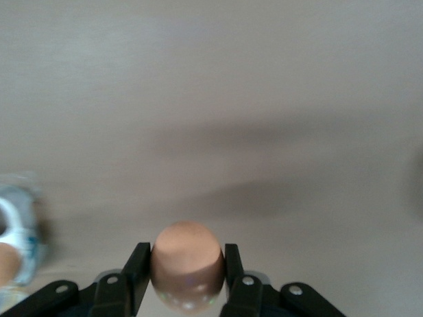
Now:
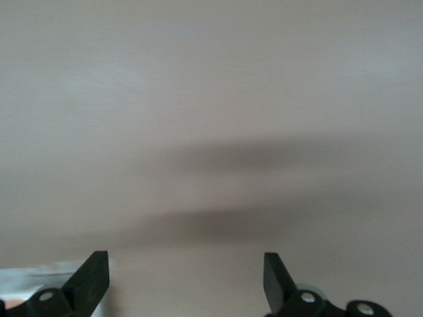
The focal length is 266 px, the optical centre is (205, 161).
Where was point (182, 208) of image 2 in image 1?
[101, 114]
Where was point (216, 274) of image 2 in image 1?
[144, 182]
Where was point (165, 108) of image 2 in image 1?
[69, 6]
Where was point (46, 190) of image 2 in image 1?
out of view
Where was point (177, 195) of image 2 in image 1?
[93, 101]
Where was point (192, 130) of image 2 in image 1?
[100, 30]
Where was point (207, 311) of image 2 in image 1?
[139, 218]
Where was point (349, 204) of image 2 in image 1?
[270, 104]
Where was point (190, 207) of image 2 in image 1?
[108, 113]
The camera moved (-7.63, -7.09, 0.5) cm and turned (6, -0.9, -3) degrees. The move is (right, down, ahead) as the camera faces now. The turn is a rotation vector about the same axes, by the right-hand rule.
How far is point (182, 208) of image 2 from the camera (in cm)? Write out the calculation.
Same point in image 1: (101, 114)
Lens distortion: small
Corrected for the turn = (101, 114) rotated by (-6, 0.9, 3) degrees = (109, 137)
Parallax in x = 109 - 182 = -73 px
Pixels from centre = 109 - 205 = -96 px
Depth = (focal length * move right - pixels from centre * move ahead) / parallax = (266 * (-7.63) - (-96) * 0.5) / (-73) = (-2029.58 - (-48)) / (-73) = -1981.58 / (-73) = 27.1 cm
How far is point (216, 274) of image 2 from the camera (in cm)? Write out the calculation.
Same point in image 1: (144, 182)
Lens distortion: small
Corrected for the turn = (144, 182) rotated by (-6, 0.9, 3) degrees = (146, 207)
Parallax in x = 146 - 216 = -70 px
Pixels from centre = 146 - 205 = -59 px
Depth = (focal length * move right - pixels from centre * move ahead) / parallax = (266 * (-7.63) - (-59) * 0.5) / (-70) = (-2029.58 - (-29.5)) / (-70) = -2000.08 / (-70) = 28.6 cm
